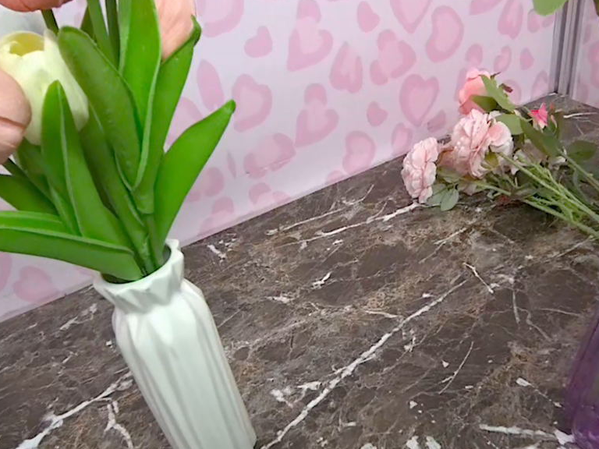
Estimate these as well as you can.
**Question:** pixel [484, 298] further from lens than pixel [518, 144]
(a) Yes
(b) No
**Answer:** (b) No

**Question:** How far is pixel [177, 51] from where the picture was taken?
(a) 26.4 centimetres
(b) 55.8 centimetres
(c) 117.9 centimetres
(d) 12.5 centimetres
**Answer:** (a) 26.4 centimetres

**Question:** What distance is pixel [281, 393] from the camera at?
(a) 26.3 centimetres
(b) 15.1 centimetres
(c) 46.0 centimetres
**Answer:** (c) 46.0 centimetres

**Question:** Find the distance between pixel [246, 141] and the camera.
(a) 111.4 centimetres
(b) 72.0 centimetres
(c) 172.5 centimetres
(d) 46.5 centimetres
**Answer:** (b) 72.0 centimetres

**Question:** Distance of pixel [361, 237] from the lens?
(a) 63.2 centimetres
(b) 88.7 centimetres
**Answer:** (a) 63.2 centimetres

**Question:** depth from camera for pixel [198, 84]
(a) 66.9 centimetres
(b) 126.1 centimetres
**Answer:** (a) 66.9 centimetres

